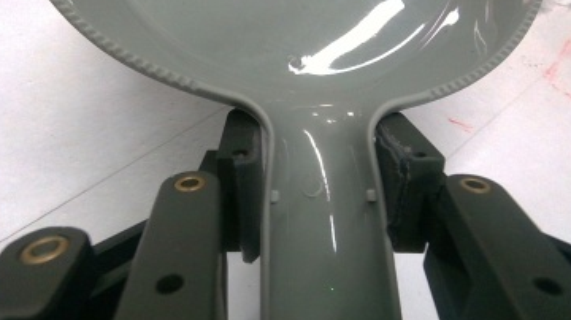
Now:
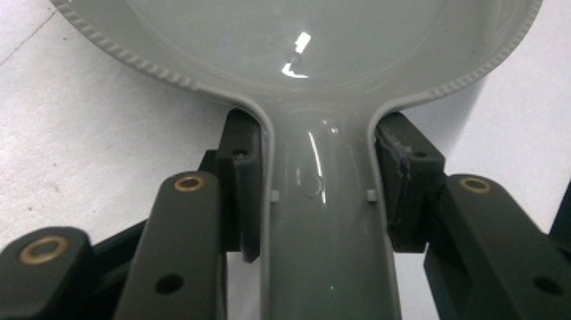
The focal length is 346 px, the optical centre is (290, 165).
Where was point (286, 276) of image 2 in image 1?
moved
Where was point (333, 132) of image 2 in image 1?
moved
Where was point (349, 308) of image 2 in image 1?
moved
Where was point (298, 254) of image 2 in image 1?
moved
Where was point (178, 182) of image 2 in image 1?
on the gripper
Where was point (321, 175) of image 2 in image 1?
moved
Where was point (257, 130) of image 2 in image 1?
on the gripper
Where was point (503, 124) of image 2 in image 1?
out of view
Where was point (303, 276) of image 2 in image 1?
moved
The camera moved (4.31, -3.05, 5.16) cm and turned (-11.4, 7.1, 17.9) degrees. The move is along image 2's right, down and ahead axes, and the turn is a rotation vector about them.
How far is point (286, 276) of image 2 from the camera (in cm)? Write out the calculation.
Same point in image 1: it moved, so can't triangulate
Depth: about 7.8 cm
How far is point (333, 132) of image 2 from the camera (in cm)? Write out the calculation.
Same point in image 1: it moved, so can't triangulate
Depth: about 9.5 cm
